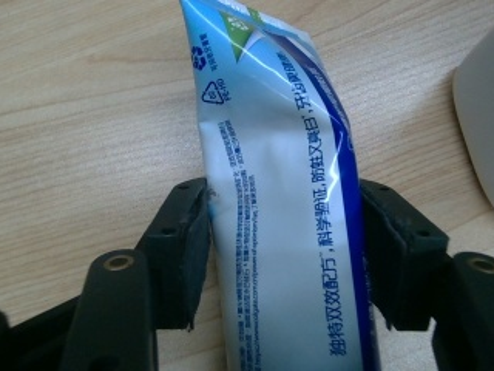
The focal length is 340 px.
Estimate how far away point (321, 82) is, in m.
0.078
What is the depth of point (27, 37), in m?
0.136
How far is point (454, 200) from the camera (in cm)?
11.6
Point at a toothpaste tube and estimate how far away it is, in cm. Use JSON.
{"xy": [280, 161], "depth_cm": 9.0}
